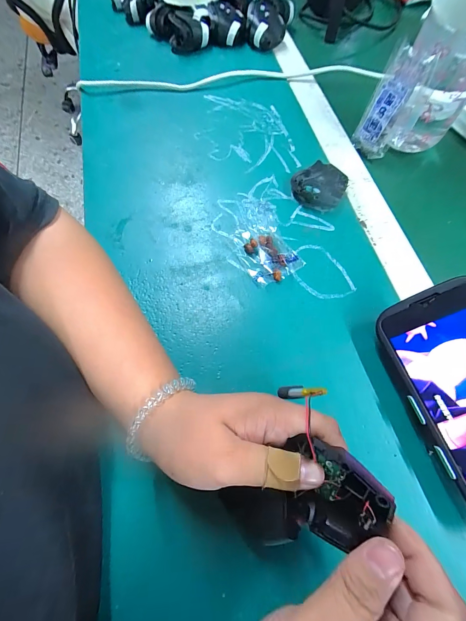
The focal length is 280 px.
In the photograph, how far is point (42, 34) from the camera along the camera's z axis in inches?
39.69

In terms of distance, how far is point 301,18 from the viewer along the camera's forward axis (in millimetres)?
491

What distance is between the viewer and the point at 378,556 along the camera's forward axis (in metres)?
0.122

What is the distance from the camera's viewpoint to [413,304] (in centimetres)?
22.6

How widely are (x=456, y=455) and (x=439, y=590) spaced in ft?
0.359

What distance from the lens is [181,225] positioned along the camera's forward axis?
0.313 meters

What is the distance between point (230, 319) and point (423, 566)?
19.8 cm

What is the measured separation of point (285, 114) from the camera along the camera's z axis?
37.4 cm

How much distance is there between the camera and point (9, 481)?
0.135m

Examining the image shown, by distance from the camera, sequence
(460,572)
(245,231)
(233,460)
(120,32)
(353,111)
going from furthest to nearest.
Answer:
1. (120,32)
2. (353,111)
3. (245,231)
4. (460,572)
5. (233,460)

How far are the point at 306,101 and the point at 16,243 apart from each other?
1.361ft

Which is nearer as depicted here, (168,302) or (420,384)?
(420,384)

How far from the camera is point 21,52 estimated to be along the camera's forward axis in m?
1.816

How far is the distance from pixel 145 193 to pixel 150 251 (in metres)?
0.088

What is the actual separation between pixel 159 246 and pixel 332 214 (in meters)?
0.194

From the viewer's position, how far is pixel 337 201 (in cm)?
31.0

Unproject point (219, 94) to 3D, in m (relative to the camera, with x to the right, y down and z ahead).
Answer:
(-0.020, -0.309, 0.399)

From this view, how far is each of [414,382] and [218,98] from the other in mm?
433

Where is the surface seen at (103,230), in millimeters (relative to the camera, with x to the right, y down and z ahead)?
(-147, -91, 316)

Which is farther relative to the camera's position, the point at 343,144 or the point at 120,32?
the point at 120,32

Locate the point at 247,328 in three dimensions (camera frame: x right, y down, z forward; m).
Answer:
(0.014, 0.017, 0.264)

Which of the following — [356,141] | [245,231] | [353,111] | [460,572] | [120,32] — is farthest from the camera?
[120,32]
